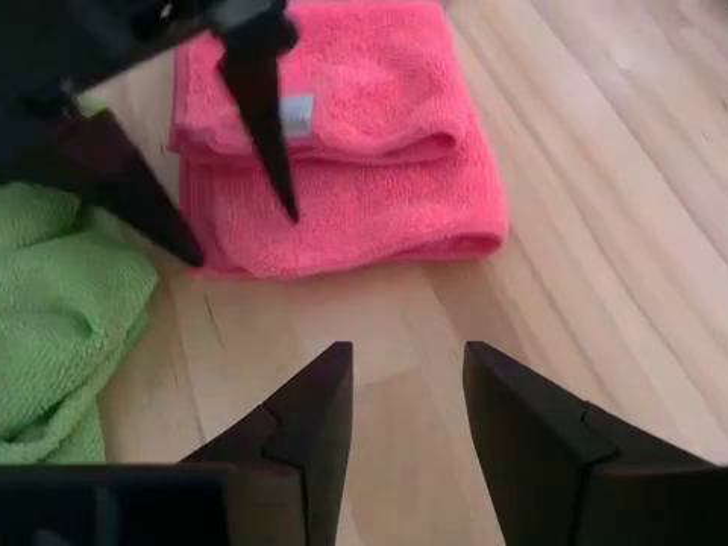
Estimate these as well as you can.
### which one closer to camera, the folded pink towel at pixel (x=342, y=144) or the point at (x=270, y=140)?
The point at (x=270, y=140).

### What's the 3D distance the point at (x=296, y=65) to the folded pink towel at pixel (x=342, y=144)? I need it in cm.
6.0 centimeters.

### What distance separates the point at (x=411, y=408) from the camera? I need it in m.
0.200 meters.

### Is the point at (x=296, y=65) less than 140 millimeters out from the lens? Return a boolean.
False

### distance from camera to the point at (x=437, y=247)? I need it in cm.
22.0 centimeters.

